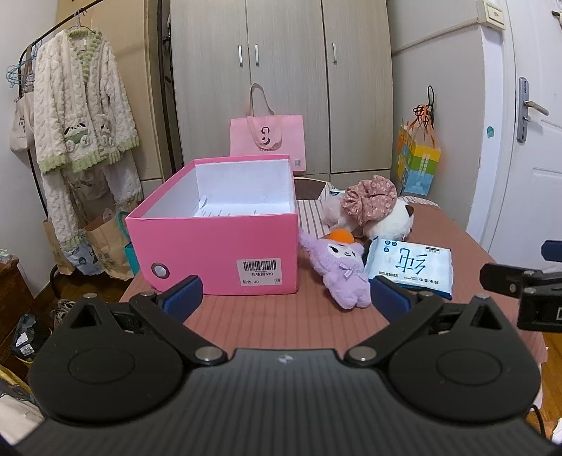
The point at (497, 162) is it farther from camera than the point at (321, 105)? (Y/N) N
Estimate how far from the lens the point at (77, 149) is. ~0.786 meters
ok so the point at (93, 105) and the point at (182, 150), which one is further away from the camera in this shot the point at (182, 150)
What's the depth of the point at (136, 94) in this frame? ~1.096 meters
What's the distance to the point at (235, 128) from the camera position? ~1.080 meters
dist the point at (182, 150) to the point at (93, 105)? ~0.508 meters
